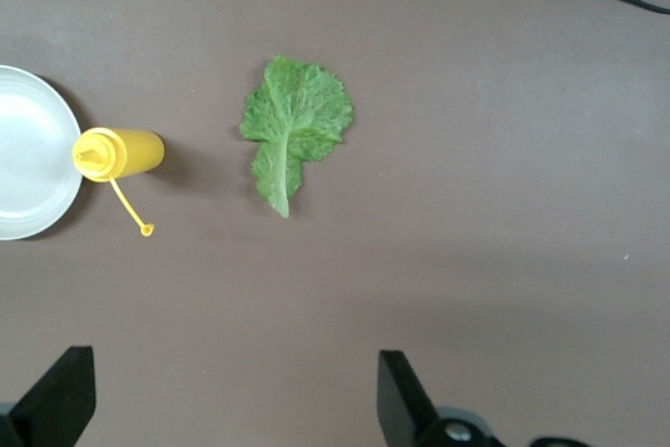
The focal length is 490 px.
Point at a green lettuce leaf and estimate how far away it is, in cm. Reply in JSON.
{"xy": [298, 113], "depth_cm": 53.4}
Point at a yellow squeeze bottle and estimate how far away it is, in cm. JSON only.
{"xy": [107, 154], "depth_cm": 41.2}
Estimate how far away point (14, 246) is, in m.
0.581
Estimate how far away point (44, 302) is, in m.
0.587
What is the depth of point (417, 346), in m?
0.576
